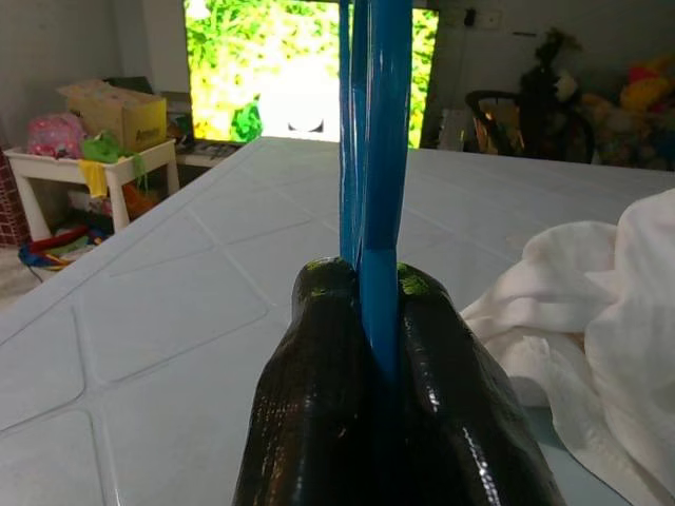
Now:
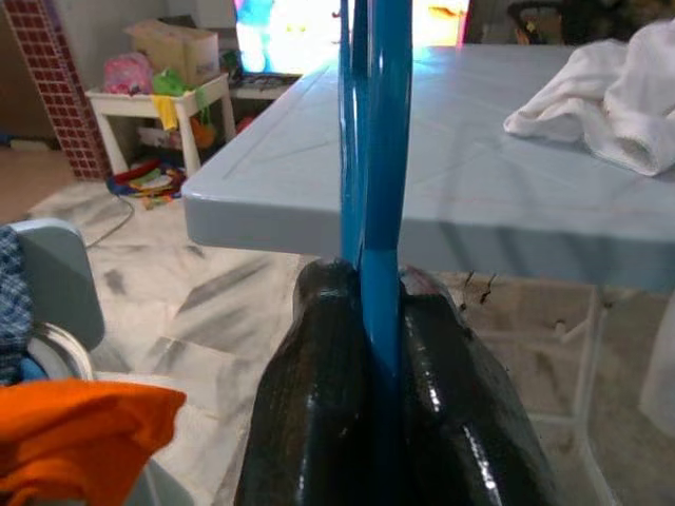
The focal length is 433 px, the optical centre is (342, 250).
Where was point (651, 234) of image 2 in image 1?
out of view
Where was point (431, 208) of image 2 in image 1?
out of view
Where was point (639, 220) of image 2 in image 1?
out of view
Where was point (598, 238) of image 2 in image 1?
out of view
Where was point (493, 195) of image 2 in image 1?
out of view
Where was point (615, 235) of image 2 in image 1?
out of view
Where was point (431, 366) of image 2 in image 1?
on the gripper
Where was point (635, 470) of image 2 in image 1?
out of view
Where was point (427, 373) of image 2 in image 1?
on the gripper
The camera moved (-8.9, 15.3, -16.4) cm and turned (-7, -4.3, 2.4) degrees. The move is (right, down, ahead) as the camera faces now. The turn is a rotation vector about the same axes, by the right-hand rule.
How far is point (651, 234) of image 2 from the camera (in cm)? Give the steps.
Same point in image 1: out of view, so can't triangulate
Estimated depth ~ 23.5 cm
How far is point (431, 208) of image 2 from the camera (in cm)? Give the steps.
Same point in image 1: out of view, so can't triangulate
Estimated depth ~ 25.8 cm
